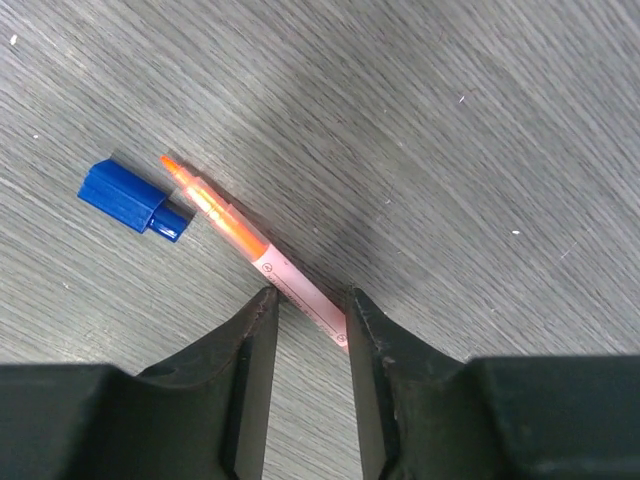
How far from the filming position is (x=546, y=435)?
0.099ft

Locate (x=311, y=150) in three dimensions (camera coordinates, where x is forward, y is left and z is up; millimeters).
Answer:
(130, 1, 31)

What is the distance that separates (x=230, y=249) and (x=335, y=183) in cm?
4.5

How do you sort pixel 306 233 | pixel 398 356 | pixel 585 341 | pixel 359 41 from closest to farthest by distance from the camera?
1. pixel 398 356
2. pixel 359 41
3. pixel 306 233
4. pixel 585 341

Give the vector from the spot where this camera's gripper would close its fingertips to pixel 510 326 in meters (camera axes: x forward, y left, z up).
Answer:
(0.011, -0.083, -0.016)

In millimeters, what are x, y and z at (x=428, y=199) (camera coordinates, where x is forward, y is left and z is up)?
(138, -40, 16)

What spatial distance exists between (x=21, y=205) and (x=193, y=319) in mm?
72

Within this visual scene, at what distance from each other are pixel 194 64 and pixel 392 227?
0.08 metres

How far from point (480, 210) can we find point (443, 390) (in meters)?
0.11

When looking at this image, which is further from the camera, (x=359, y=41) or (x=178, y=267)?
(x=178, y=267)

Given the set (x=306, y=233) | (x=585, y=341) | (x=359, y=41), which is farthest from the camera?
(x=585, y=341)

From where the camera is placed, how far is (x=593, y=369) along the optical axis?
34 millimetres

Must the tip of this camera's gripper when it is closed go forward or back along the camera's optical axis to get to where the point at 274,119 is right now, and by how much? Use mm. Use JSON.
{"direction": "back", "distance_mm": 23}

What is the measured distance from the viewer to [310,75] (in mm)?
121

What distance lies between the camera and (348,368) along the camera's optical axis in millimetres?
166

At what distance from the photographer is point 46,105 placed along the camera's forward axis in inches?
4.81

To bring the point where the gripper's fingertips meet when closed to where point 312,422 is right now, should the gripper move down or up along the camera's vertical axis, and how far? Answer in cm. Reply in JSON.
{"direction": "down", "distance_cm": 6.3}

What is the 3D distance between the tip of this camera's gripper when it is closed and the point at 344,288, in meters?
0.01

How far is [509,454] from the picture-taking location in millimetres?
29

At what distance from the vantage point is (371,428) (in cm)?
7.1

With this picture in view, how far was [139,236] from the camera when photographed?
0.14 metres

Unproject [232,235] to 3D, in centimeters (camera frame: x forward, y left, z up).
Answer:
(13.7, 2.9, 0.3)

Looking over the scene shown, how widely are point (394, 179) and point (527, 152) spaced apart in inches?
1.81

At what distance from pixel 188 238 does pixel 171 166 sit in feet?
0.09

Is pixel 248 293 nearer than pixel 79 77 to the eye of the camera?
No

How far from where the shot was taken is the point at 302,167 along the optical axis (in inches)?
5.21

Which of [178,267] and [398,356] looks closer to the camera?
[398,356]
